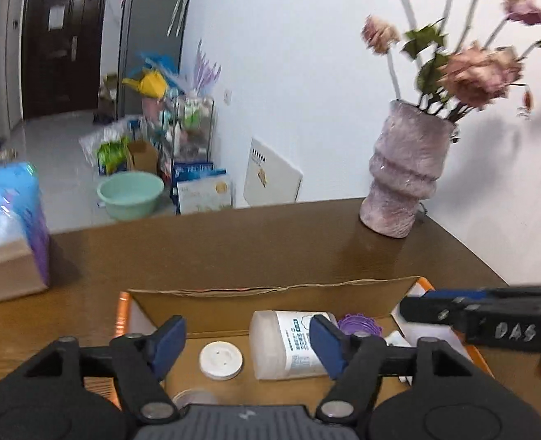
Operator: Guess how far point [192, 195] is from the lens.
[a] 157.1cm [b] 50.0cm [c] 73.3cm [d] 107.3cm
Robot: a
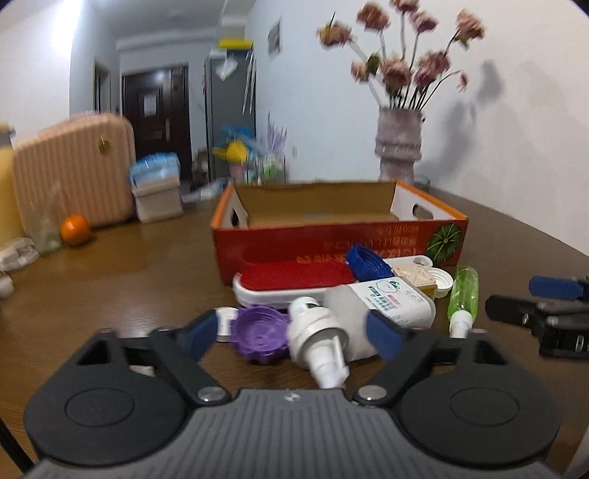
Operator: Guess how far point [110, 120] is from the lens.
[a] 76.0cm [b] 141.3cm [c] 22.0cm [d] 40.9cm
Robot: d
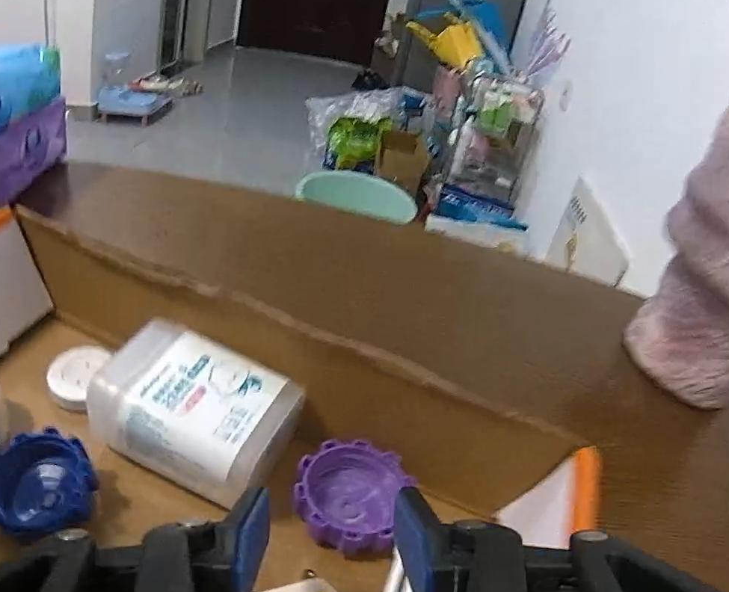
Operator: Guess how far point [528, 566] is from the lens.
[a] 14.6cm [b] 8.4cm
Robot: b
